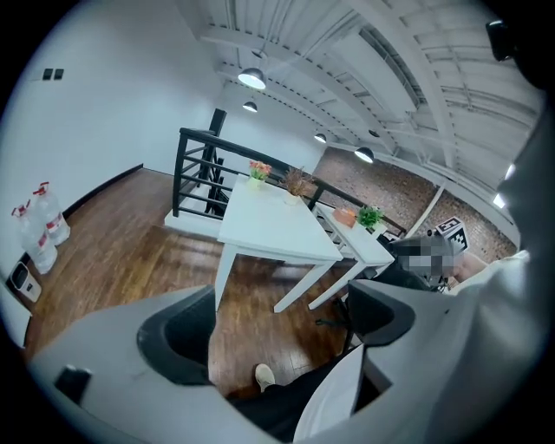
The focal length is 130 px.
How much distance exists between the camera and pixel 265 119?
4.881 meters

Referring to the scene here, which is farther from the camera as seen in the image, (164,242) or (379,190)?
(379,190)

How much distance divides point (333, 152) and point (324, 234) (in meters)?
7.302

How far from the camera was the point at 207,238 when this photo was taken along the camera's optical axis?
1.370 meters

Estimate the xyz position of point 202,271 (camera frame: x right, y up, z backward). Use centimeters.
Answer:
(-70.3, -46.6, -103.5)

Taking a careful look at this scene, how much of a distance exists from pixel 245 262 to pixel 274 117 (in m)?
6.185

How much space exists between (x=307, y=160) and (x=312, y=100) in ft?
10.300

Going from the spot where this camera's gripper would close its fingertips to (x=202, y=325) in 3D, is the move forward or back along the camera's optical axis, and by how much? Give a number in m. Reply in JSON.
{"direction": "back", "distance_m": 0.032}

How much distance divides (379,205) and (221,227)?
189.90 inches

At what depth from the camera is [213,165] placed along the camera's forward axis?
1.079 m

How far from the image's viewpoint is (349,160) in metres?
5.371

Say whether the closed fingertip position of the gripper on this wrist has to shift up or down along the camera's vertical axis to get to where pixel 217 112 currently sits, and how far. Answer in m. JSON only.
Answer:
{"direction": "up", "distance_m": 1.735}

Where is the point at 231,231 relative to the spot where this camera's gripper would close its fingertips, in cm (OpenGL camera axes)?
(-19.1, 1.3, -36.6)

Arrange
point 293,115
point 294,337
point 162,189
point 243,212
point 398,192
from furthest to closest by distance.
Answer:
1. point 293,115
2. point 398,192
3. point 162,189
4. point 294,337
5. point 243,212

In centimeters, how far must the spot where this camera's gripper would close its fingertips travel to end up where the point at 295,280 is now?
147.4

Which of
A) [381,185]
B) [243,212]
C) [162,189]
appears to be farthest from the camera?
[381,185]

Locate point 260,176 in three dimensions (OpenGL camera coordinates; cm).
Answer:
(-14.1, 31.2, -89.4)

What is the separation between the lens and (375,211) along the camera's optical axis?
95.8 cm

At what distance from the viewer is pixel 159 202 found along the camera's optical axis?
4.651ft

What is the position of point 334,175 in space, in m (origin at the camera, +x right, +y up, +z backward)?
(2.638, 2.201, -5.963)

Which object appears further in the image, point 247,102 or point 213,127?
point 247,102

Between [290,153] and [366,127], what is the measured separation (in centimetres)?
357.2

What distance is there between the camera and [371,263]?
2.750ft

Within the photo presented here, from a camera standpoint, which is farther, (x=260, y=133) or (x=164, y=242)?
(x=260, y=133)

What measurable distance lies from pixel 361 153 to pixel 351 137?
313.9 centimetres

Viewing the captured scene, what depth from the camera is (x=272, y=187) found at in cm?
114.5

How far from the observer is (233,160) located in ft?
15.176
